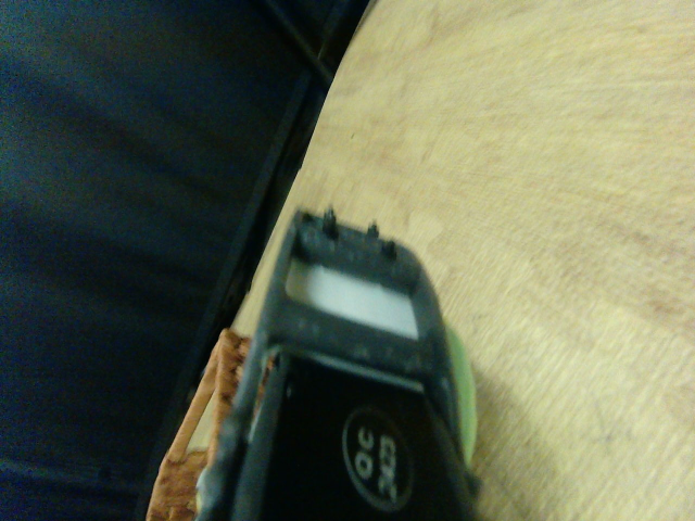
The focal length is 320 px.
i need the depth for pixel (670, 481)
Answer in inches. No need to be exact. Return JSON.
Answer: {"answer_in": 3}
